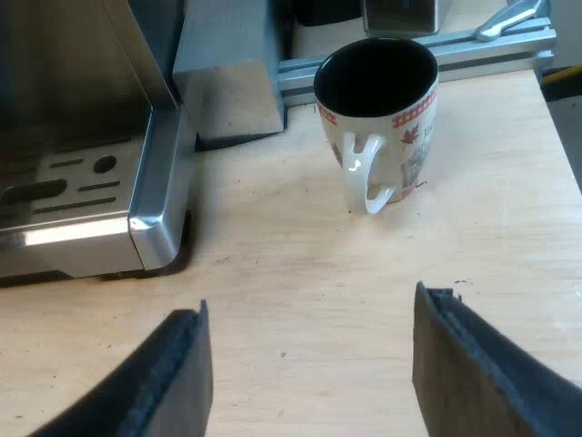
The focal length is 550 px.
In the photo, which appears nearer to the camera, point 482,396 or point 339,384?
point 482,396

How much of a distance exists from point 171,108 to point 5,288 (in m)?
0.201

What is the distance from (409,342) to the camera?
358 mm

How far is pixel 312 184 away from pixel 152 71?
0.508 ft

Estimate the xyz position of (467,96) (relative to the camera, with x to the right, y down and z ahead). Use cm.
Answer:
(14.8, -11.6, 49.2)

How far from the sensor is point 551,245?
38.2 centimetres

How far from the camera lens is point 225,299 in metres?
0.410

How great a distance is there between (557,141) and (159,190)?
31.0 centimetres

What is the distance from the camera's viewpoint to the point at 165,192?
41.2 cm

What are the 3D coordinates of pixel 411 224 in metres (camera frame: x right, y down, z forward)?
(0.084, -0.003, 0.417)

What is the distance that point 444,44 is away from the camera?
1.624 feet

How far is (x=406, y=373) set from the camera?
34.5cm

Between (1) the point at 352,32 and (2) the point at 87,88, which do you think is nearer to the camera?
(2) the point at 87,88

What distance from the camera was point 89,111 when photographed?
18.62 inches

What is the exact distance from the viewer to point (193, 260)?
17.29 inches

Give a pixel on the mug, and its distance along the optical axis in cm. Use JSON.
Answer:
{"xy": [377, 118], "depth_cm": 34.2}

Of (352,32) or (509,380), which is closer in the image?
(509,380)

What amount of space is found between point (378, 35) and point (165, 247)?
0.319 meters
